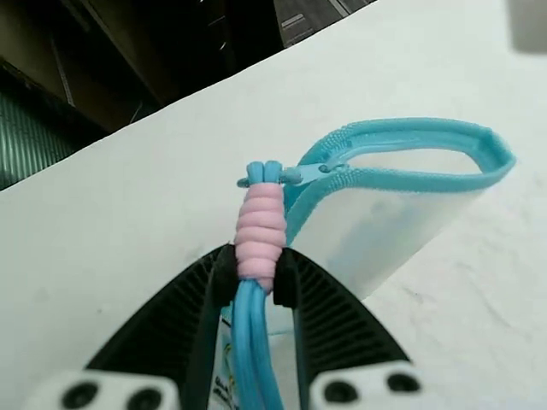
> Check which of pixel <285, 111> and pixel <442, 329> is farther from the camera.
pixel <285, 111>
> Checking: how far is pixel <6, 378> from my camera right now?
about 420 mm
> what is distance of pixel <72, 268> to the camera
about 460 mm
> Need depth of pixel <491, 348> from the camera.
about 321 mm
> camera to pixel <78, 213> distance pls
about 494 mm
